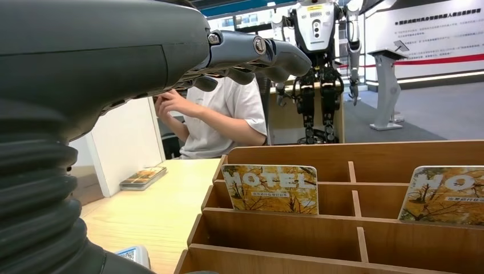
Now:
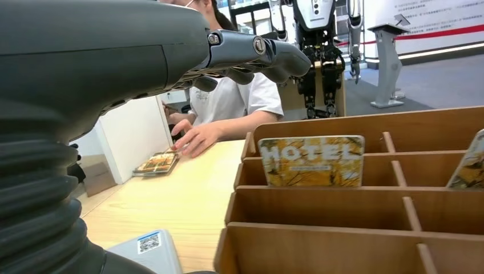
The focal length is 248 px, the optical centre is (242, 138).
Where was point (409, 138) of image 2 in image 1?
[373, 168]
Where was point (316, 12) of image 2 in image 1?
[316, 35]
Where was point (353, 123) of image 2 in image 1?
[321, 150]
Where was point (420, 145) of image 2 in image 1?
[384, 175]
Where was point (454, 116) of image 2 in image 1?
[414, 149]
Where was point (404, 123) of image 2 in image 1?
[369, 153]
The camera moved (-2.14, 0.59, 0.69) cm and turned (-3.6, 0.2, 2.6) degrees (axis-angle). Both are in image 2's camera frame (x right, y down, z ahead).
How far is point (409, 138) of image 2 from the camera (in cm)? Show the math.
Same point in image 1: (373, 168)
Lens distortion: small
With the camera's turn undone = (373, 168) rotated by (3.6, -0.2, -2.6) degrees = (372, 146)
Shift in x = 372 - 409 = -37 px
Pixels from centre = 372 - 242 = 130 px
Depth = (focal length × move right - pixels from centre × move ahead) / shift = (248 × (-2.14) - 130 × 0.69) / (-37) = (-530.72 - 89.7) / (-37) = -620.42 / (-37) = 16.8 cm
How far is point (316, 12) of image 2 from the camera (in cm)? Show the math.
Same point in image 1: (316, 35)
Lens distortion: small
With the camera's turn undone = (316, 35) rotated by (3.6, -0.2, -2.6) degrees = (312, 13)
Shift in x = 312 - 316 = -4 px, too small to triangulate
Depth by eye ≈ 150.3 cm
